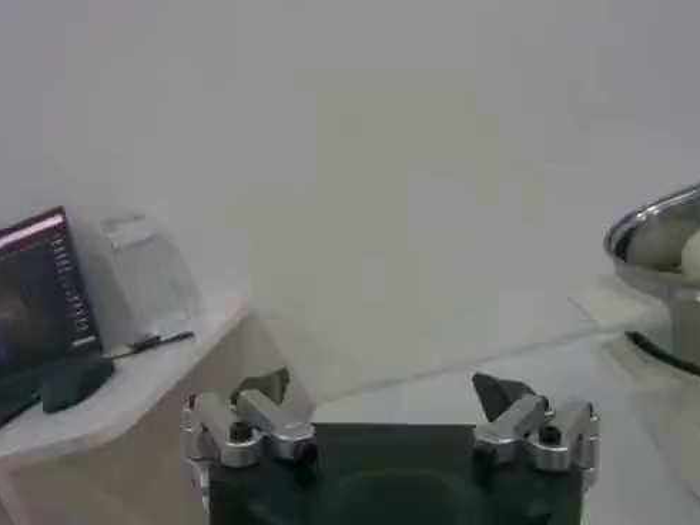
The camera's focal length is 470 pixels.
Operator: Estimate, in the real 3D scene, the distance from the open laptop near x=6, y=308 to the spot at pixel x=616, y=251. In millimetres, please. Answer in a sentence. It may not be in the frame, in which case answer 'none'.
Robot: It's about 970 mm.
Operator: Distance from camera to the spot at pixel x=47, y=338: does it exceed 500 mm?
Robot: yep
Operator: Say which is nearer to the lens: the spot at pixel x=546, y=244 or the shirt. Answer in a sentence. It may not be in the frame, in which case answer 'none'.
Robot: none
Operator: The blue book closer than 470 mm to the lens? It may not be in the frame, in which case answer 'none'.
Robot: none
